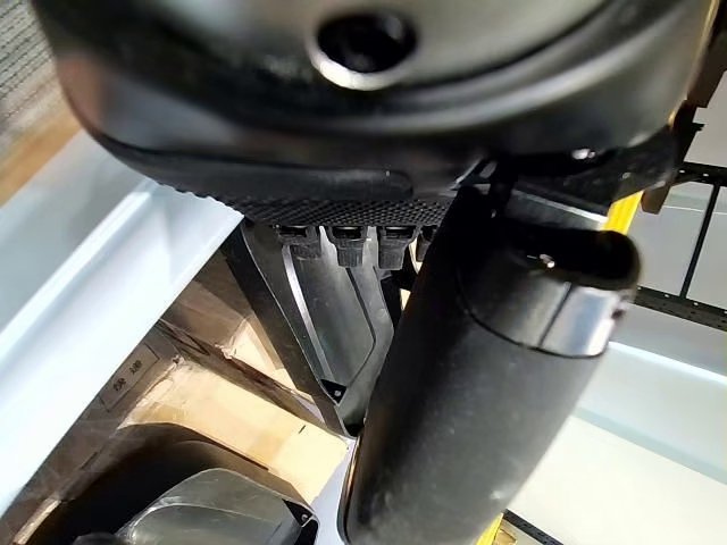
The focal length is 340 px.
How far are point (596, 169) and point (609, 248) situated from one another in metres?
0.014

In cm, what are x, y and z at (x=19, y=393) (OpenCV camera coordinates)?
(-11.6, 3.3, 10.8)

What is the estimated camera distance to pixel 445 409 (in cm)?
7.2

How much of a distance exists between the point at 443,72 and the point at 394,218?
0.045 m

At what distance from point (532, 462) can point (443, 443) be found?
1.9 cm

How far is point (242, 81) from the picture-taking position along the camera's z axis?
0.153 feet

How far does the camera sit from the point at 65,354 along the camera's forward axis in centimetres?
11.6

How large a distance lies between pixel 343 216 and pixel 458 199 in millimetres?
35

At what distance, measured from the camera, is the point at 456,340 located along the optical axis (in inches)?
2.61

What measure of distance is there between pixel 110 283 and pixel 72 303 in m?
0.013

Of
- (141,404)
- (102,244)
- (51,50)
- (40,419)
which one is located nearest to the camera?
(51,50)

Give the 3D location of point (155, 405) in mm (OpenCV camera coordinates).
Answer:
(-137, 71, 209)

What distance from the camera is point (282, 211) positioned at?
8.6 cm

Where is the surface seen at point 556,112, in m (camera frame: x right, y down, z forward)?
(0.024, -0.025, 0.049)

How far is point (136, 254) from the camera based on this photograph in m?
0.134

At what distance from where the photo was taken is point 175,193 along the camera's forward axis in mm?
145

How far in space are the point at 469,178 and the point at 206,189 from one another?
0.049m

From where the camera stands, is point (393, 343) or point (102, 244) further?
point (102, 244)

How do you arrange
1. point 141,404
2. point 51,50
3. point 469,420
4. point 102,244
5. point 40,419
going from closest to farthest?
point 51,50 → point 469,420 → point 40,419 → point 102,244 → point 141,404

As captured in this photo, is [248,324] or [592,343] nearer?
[592,343]

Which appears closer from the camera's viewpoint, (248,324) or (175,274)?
(175,274)

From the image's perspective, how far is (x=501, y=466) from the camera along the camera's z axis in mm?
75

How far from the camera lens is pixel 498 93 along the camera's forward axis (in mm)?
47
